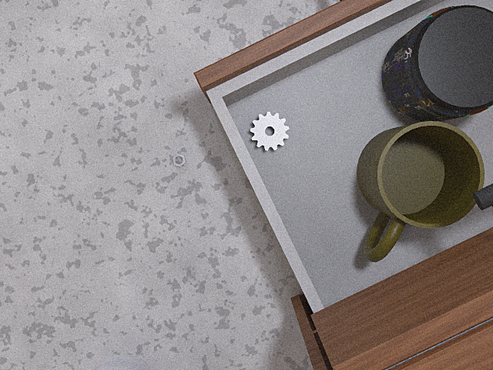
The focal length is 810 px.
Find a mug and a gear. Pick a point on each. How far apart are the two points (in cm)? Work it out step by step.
Mug: at (417, 180), depth: about 65.1 cm
Gear: at (273, 124), depth: about 63.8 cm
Difference in the image plane: about 12.5 cm
Depth difference = 65.1 - 63.8 = 1.3 cm
Total distance = sqrt(difference in the image plane^2 + depth difference^2) = sqrt(12.5^2 + 1.3^2) = 12.6 cm
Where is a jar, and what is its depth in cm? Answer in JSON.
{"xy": [442, 65], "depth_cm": 53.2}
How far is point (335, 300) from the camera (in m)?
0.658
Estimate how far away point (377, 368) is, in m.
0.384
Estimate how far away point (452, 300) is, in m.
0.399
